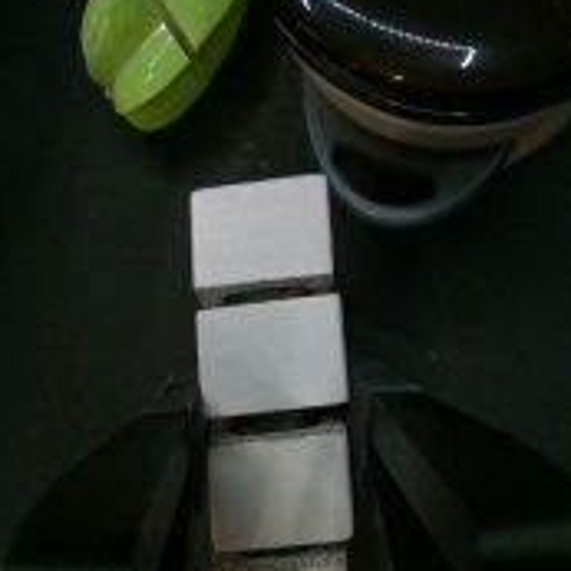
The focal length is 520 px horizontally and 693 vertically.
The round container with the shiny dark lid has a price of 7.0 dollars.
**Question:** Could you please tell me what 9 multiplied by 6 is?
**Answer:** 9 multiplied by 6 is 54.

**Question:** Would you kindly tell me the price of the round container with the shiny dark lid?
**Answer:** The container's price is 7.0 dollars.

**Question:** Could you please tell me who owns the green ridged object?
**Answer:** Can't tell from the photo

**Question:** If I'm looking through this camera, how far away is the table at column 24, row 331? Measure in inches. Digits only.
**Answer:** 8.1

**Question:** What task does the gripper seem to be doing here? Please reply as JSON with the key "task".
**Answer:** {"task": "reaching for or handling white blocks"}

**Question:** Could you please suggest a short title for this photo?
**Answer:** Gripper over a dark surface

